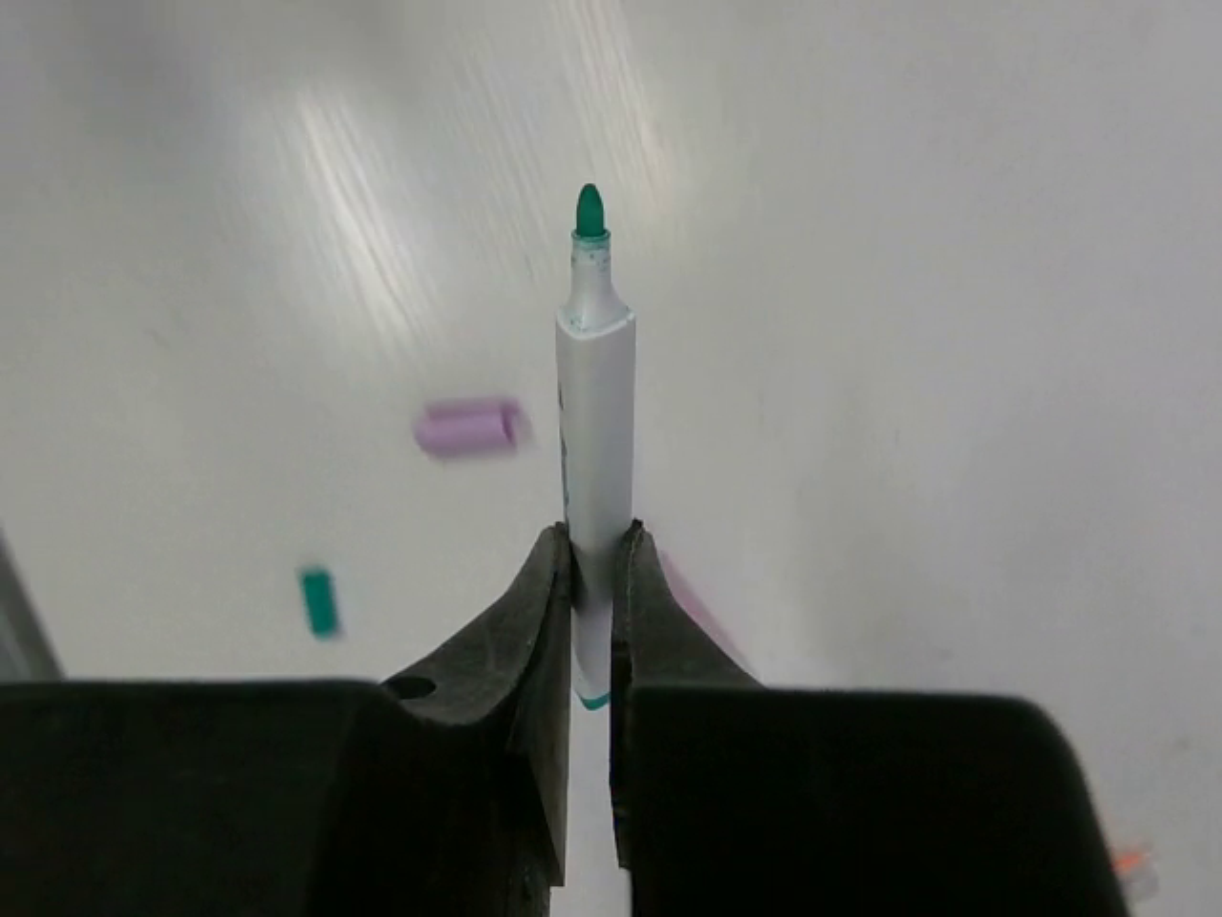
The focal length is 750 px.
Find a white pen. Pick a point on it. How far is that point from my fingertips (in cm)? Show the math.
Where the fingertips would meet: at (599, 548), depth ≈ 14.9 cm
White pen: at (596, 325), depth ≈ 11.2 cm
Forward = object depth − fingertip depth = 11.2 − 14.9 = -3.7 cm
Right of the fingertips ≈ 0.1 cm
Down from the fingertips ≈ -3.8 cm
Total distance = √(forward² + right² + down²) = √((-3.7)² + 0.1² + (-3.8)²) = 5.3 cm
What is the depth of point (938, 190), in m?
0.311
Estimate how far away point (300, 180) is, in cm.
31.7
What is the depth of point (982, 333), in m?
0.319
